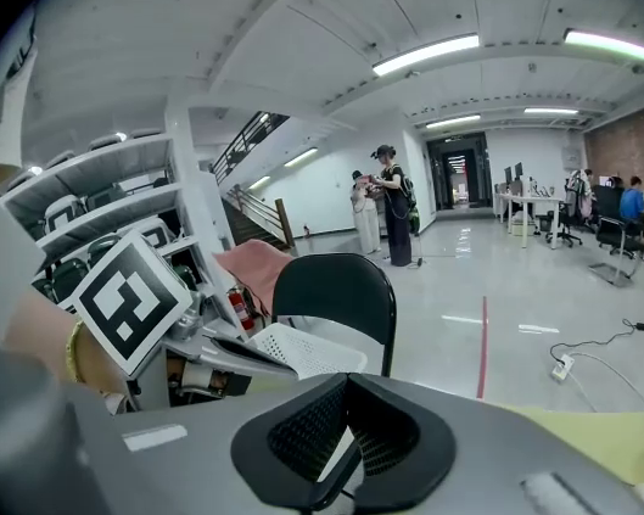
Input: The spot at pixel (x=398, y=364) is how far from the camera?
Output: 91.3 centimetres.
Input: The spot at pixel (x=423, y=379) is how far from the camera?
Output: 75.4 centimetres.
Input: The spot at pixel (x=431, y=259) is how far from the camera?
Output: 229.5 centimetres.
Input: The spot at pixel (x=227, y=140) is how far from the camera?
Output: 572.4 centimetres.
